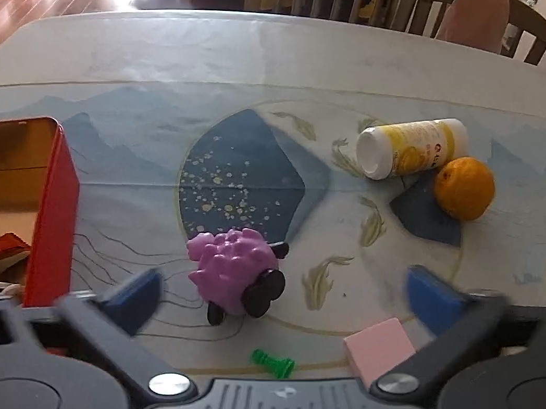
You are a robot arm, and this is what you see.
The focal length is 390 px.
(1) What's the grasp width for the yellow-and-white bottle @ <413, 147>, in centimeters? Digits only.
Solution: 4.4
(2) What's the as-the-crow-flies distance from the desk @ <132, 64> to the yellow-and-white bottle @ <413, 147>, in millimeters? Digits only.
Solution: 309
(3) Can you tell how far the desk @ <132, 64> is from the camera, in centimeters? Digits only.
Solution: 40.3
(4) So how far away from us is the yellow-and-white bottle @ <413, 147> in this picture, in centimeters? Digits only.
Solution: 31.4
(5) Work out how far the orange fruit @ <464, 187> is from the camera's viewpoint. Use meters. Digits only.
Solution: 0.291
